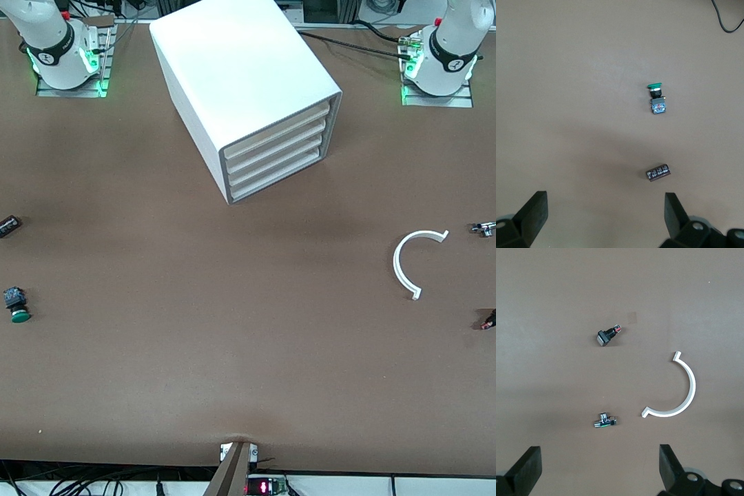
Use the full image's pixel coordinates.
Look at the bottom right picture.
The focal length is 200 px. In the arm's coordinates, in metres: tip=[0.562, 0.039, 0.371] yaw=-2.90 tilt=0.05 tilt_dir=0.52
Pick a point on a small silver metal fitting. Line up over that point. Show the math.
Small silver metal fitting: pixel (604, 421)
Going straight down, the gripper lands at: (617, 382)
Offset right in the image: about -0.034 m
Offset up in the image: about -0.102 m
Image right, in the arm's axes = (cos(yaw), sin(yaw)) = (cos(-2.90), sin(-2.90)) = (-0.971, -0.239)
Image up, in the arm's axes = (-sin(yaw), cos(yaw)) = (0.239, -0.971)
Move = offset right * image right + offset up * image up = -0.034 * (-0.971, -0.239) + (-0.102) * (0.239, -0.971) = (0.009, 0.107) m
Goal = tip + move = (0.562, 0.039) + (0.009, 0.107) = (0.571, 0.146) m
Distance to move = sqrt(0.009^2 + 0.107^2) = 0.107 m
Already lined up (within 0.02 m)? 0.107 >= 0.02, so no
